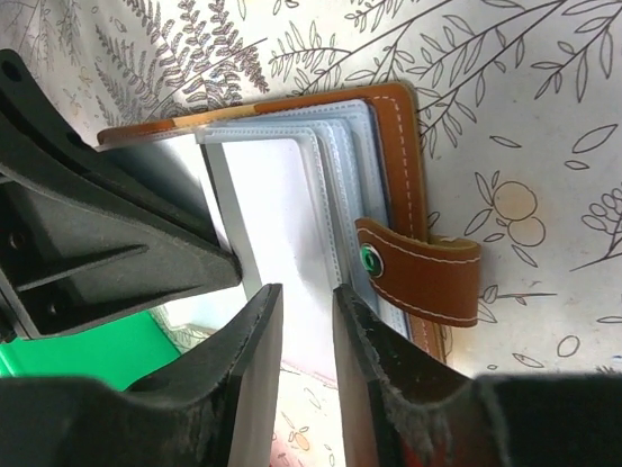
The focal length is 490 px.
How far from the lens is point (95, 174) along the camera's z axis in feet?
0.592

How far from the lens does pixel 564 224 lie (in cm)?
10.7

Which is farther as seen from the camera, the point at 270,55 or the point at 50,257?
the point at 50,257

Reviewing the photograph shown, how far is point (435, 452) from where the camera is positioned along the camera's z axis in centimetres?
4.5

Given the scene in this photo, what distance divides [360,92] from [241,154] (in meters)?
0.051

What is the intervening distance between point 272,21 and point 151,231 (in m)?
0.083

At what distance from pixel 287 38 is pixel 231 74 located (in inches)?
1.25

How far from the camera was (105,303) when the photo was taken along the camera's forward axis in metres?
0.190

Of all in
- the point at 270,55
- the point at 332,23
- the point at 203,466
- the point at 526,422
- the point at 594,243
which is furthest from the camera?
the point at 270,55

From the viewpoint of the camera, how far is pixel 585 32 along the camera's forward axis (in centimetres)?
9.2

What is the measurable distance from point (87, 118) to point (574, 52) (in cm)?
25.1

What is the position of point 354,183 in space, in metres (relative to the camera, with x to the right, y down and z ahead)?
(0.012, -0.014, 0.139)

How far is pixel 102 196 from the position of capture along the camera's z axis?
0.172 m

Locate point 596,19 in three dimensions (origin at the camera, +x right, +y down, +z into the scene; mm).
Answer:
(53, -40, 90)

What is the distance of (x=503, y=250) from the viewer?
120 mm

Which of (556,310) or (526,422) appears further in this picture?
(556,310)

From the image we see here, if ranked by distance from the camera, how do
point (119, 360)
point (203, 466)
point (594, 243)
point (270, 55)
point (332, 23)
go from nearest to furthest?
point (203, 466) → point (594, 243) → point (332, 23) → point (270, 55) → point (119, 360)

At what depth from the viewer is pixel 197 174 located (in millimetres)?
177

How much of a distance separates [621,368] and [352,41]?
10.3 centimetres

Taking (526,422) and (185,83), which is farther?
(185,83)

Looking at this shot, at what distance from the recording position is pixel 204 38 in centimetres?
17.3

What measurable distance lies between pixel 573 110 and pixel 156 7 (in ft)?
0.514

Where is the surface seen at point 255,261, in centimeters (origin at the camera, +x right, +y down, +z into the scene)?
(-2.1, 1.1, 18.5)
